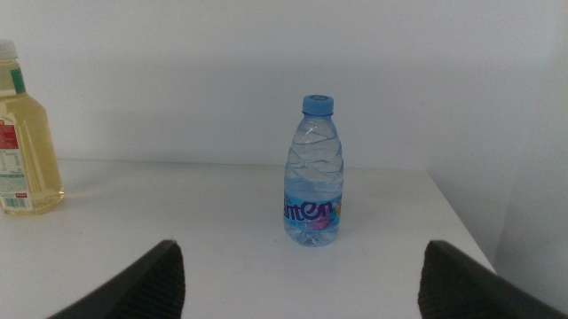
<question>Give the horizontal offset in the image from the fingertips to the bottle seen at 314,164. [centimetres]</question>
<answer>Right: 2.4 centimetres.</answer>
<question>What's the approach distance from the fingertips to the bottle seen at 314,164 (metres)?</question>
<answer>Roughly 0.299 metres.</answer>
